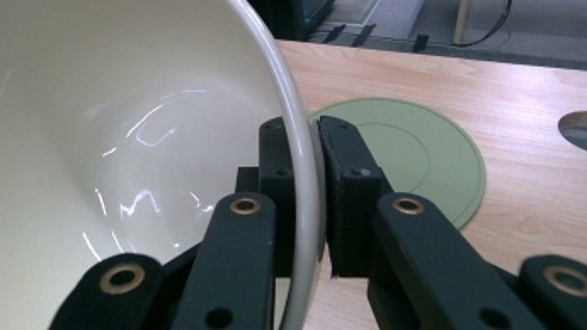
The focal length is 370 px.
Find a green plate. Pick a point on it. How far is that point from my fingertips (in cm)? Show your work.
Where the fingertips would meet: pixel (304, 147), depth ≈ 11.2 cm
Green plate: pixel (424, 150), depth ≈ 29.2 cm
Ahead = object depth − fingertip depth = 29.2 − 11.2 = 18.0 cm
Right of the fingertips ≈ 10.9 cm
Down from the fingertips ≈ 1.3 cm
Distance = √(ahead² + right² + down²) = √(18.0² + 10.9² + 1.3²) = 21.1 cm
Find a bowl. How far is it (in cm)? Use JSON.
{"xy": [106, 80], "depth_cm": 16.5}
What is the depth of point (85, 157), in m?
0.169
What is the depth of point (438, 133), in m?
0.302
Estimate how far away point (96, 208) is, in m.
0.167
